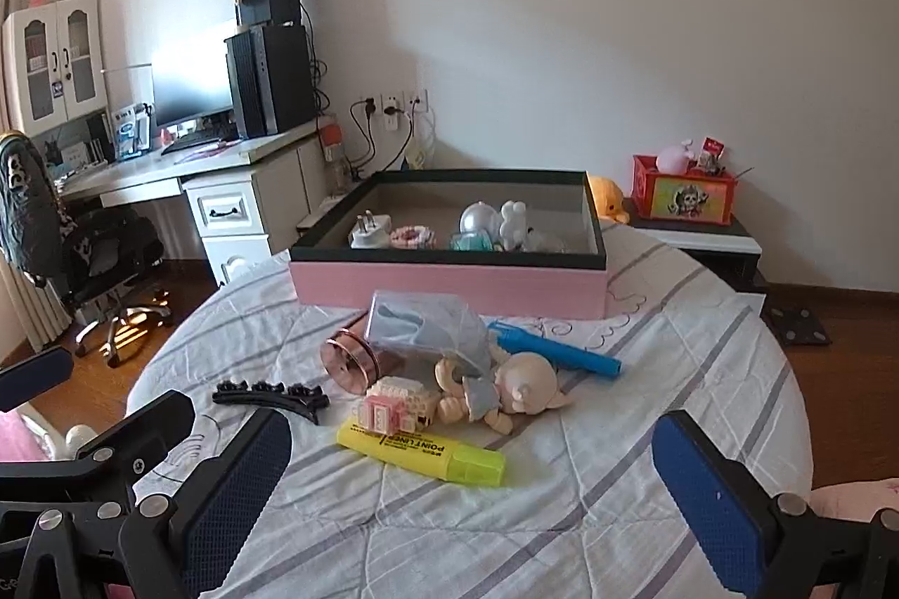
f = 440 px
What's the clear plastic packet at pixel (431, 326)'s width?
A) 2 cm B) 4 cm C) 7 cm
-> B) 4 cm
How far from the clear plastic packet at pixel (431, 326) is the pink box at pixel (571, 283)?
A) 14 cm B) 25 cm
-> A) 14 cm
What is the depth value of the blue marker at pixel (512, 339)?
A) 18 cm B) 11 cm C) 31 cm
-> C) 31 cm
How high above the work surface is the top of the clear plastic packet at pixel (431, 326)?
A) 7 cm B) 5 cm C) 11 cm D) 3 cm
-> A) 7 cm
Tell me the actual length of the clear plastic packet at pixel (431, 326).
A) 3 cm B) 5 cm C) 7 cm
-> C) 7 cm
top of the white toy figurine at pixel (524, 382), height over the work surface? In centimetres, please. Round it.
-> 3 cm.
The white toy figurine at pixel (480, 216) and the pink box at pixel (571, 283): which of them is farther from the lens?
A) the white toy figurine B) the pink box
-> A) the white toy figurine
